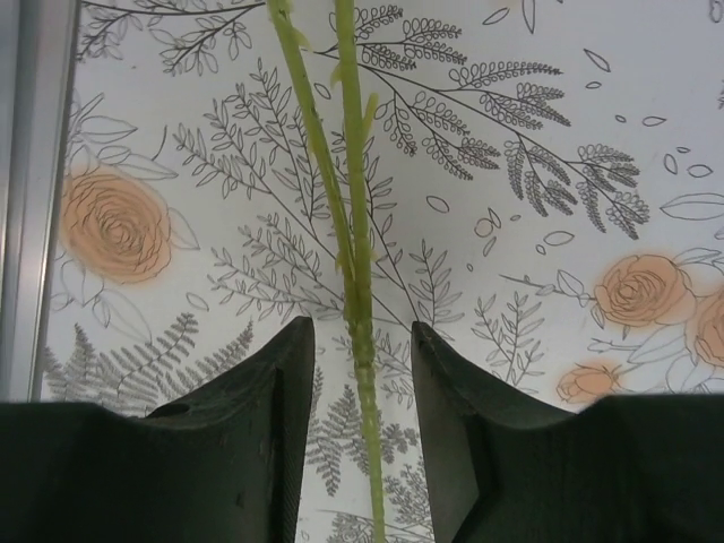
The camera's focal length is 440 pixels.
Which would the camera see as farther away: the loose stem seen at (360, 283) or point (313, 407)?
Point (313, 407) lies farther out.
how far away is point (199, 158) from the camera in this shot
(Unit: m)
Close to 0.138 metres.
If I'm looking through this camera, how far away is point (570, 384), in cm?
16.2 centimetres from the camera.
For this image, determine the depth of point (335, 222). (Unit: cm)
Its depth is about 14.3 centimetres.
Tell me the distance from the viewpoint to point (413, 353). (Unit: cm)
I'd say 13.8 centimetres.
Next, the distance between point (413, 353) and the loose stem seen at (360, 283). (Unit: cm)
Best guess: 3.0 centimetres.
